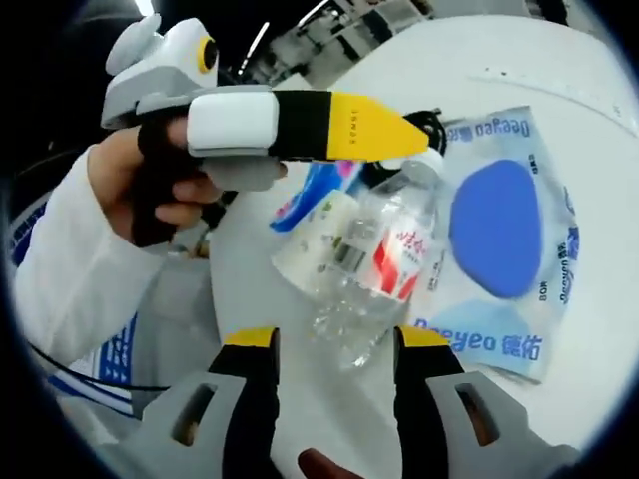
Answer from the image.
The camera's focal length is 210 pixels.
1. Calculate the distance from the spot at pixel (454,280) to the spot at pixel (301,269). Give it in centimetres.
They're about 11.3 cm apart.
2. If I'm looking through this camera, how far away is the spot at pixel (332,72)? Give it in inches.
Its depth is about 129.6 in.
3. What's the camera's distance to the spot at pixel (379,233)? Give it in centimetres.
Roughly 12.0 cm from the viewpoint.
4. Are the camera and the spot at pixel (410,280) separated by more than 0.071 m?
yes
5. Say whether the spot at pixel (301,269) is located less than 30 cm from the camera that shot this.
yes
